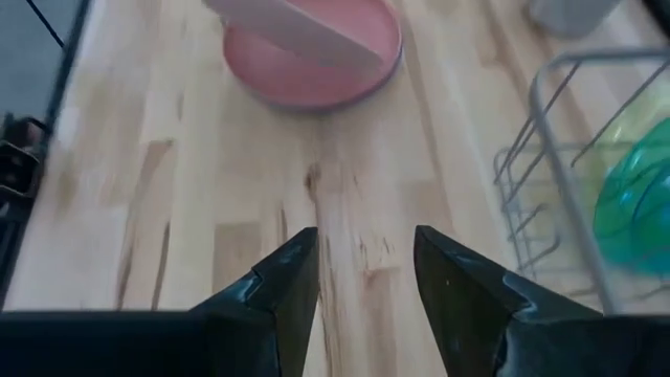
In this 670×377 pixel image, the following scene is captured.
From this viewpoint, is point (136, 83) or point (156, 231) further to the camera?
point (136, 83)

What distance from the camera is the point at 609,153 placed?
0.350m

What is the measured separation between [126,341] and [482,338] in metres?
0.061

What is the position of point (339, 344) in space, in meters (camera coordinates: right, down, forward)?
(0.005, 0.130, 0.283)

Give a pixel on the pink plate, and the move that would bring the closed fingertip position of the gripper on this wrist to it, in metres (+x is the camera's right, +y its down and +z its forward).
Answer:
(296, 81), offset (-0.053, -0.140, 0.278)

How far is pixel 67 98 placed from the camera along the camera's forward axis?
397mm

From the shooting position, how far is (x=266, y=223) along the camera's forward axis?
1.076ft

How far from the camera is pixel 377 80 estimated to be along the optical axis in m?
0.379

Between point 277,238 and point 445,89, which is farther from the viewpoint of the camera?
point 445,89

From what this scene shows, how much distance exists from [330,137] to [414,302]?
18.3 centimetres

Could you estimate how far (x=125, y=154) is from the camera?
0.363 m

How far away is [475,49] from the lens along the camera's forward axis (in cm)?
41.2

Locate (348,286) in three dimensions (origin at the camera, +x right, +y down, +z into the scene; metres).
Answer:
(0.012, 0.087, 0.302)

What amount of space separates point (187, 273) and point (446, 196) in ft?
0.835

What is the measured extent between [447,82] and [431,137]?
0.261ft

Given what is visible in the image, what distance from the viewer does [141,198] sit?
0.342 m

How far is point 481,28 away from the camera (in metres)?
0.426

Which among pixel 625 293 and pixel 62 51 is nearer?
pixel 625 293
